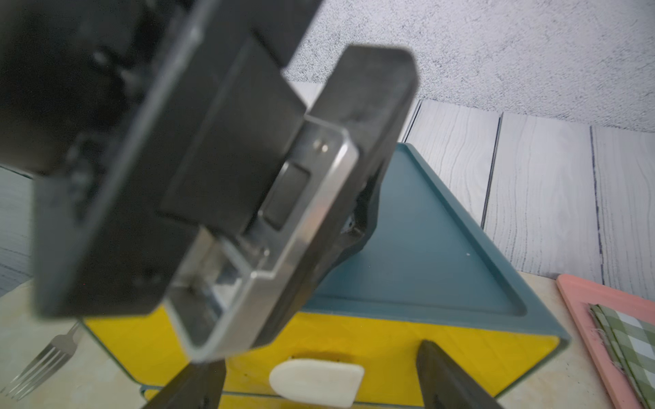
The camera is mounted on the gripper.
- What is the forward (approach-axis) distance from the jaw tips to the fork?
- 10 cm
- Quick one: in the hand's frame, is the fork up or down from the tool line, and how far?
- 15 cm down
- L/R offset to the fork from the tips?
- 30 cm to the left
